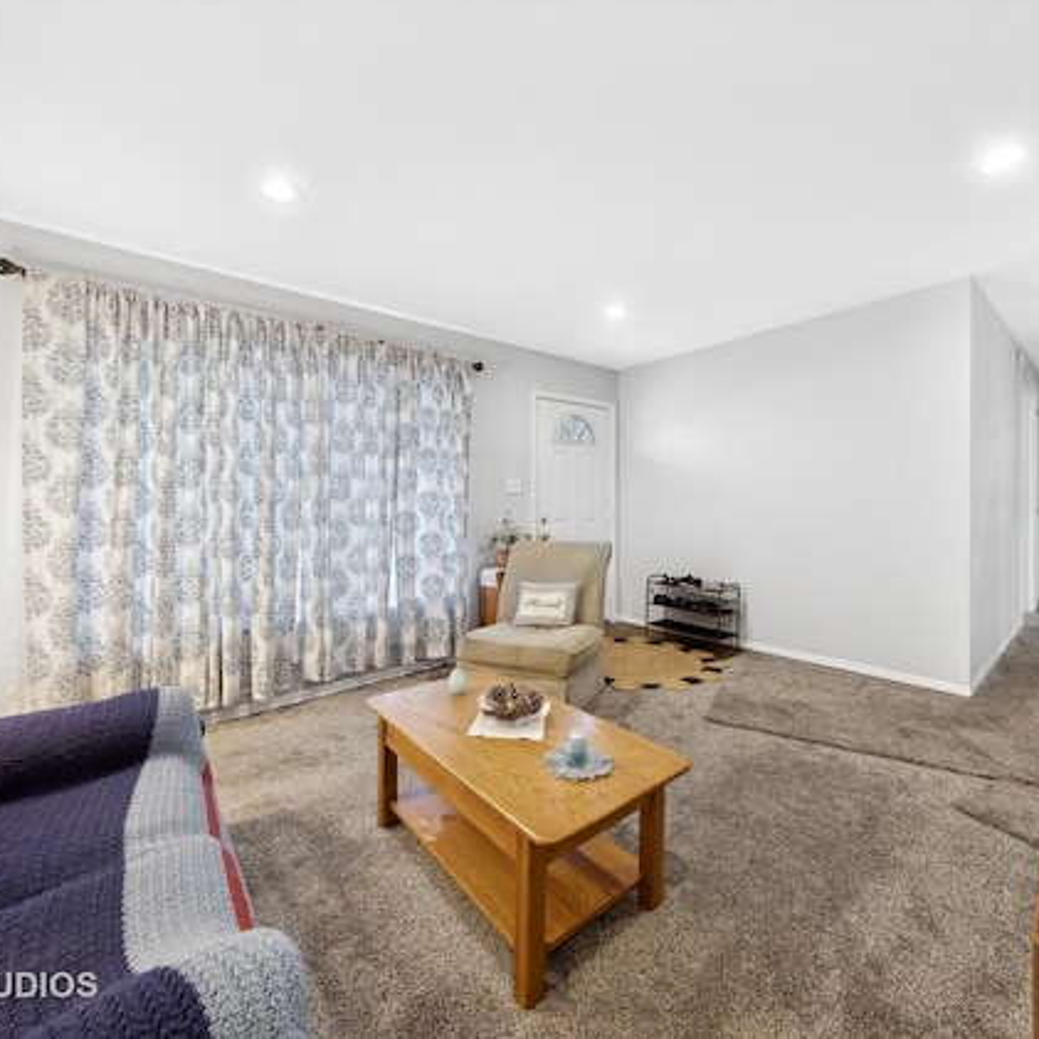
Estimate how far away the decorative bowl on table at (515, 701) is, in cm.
182.2
